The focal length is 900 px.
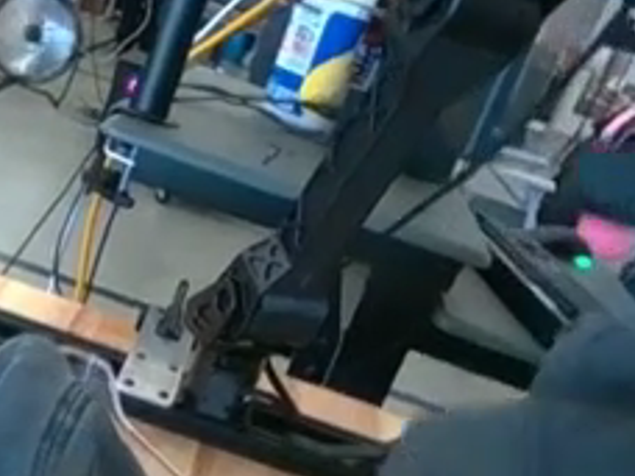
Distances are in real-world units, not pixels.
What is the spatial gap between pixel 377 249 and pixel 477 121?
0.25 meters

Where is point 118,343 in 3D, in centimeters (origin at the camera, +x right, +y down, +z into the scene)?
(-18.5, 9.7, 81.7)

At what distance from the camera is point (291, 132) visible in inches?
49.84

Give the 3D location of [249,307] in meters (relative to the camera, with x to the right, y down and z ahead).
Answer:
(-0.053, 0.052, 0.676)

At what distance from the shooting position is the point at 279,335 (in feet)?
2.27

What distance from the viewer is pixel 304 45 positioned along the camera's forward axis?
1.34 m

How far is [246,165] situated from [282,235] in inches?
14.84

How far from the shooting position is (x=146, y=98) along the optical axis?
1.09m

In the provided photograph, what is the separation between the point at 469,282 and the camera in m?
1.22

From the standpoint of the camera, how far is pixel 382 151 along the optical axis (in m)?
0.62

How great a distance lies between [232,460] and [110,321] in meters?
0.22

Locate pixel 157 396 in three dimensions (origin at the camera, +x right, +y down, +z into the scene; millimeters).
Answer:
(-135, 133, 740)

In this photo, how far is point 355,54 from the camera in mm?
1307

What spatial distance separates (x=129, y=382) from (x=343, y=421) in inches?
8.45

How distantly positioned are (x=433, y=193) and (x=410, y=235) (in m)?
0.18

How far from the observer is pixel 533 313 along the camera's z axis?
1139mm

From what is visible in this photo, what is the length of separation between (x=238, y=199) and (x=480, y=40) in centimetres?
47.8

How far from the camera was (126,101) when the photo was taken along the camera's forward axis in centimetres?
110.3
